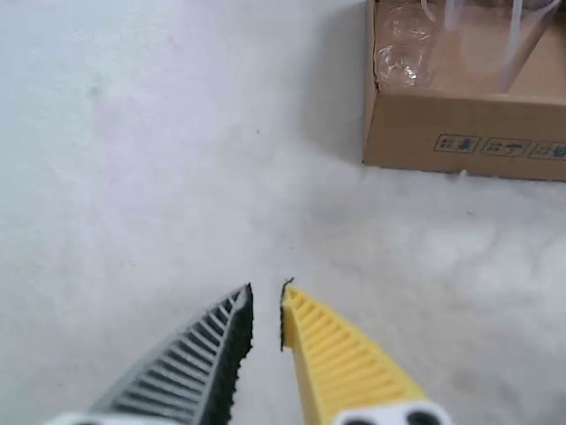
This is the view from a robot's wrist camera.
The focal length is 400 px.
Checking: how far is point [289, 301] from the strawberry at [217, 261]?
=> Not in this picture
